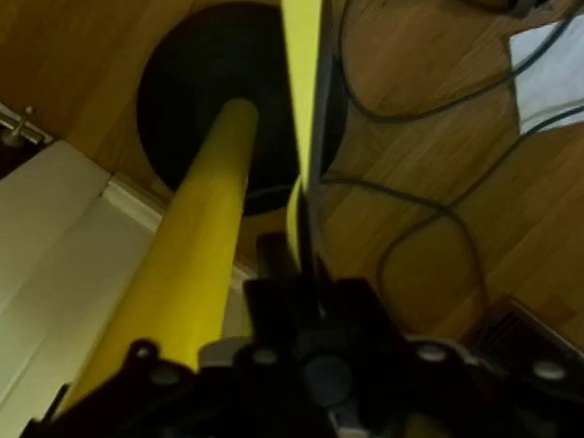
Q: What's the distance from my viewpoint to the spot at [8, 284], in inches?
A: Somewhere near 30.3 inches.
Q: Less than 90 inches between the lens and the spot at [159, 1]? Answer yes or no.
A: Yes
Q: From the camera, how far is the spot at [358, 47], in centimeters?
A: That's 116.9 centimeters.
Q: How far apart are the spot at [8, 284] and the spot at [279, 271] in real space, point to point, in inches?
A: 27.0 inches
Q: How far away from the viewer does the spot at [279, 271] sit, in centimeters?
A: I'd say 16.4 centimeters.
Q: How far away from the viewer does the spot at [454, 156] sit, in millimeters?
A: Around 1228 millimeters.
